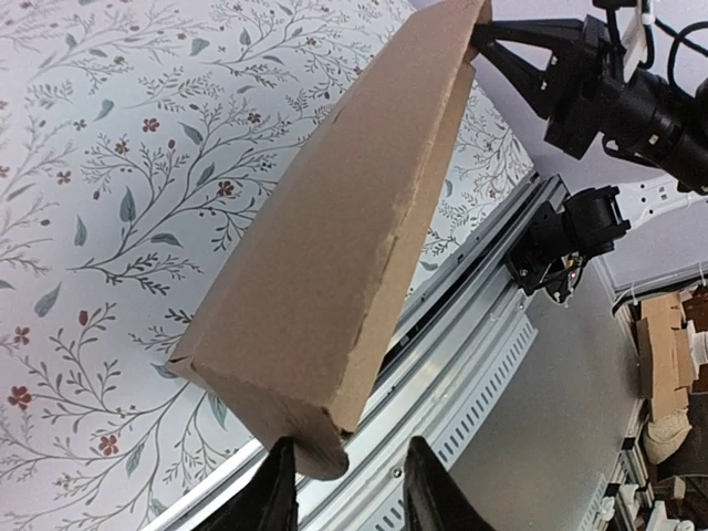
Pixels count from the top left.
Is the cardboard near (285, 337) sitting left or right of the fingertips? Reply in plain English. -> Should be left.
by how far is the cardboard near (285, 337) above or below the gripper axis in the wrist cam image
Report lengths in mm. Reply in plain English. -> Move 36 mm up.
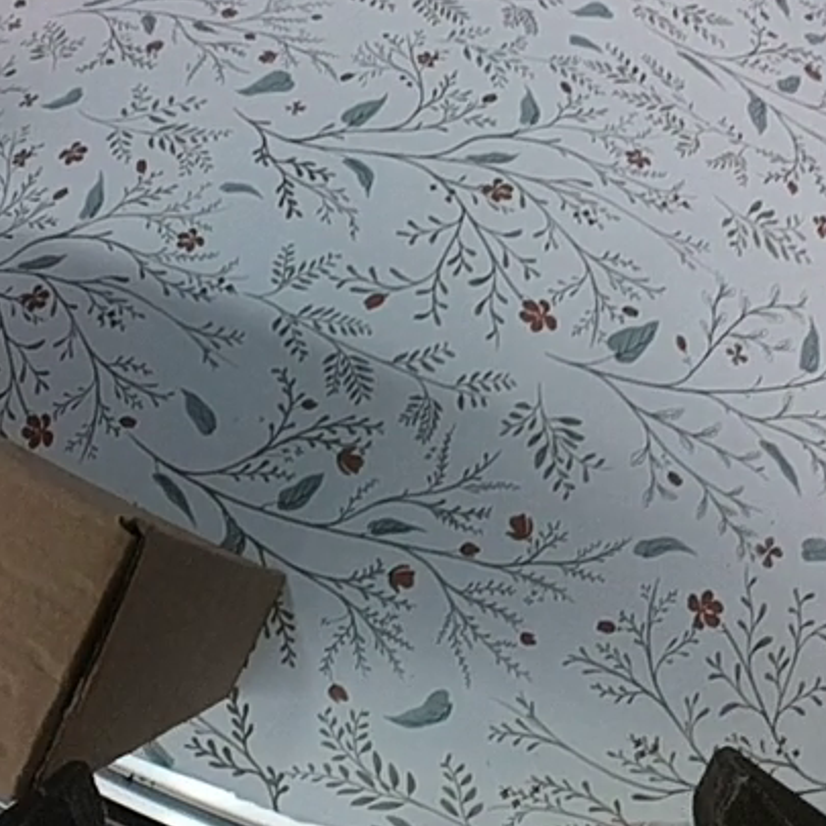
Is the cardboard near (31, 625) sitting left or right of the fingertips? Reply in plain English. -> Should be left.
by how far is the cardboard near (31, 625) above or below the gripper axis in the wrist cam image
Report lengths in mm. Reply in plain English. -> Move 11 mm up.
